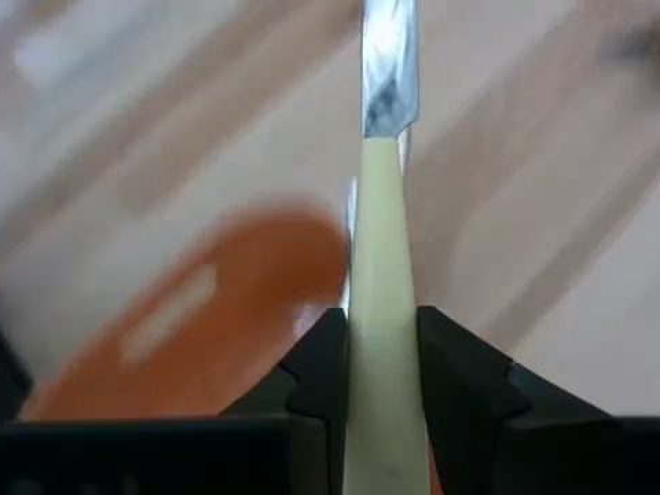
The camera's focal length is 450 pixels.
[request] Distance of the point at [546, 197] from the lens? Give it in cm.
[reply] 23.7
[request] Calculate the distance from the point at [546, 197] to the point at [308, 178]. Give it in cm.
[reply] 13.2
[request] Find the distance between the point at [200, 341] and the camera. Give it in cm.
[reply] 23.8
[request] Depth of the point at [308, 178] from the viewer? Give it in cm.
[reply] 25.9
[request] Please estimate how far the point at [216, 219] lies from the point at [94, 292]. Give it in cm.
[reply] 8.1
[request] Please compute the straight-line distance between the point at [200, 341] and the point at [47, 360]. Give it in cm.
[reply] 8.8
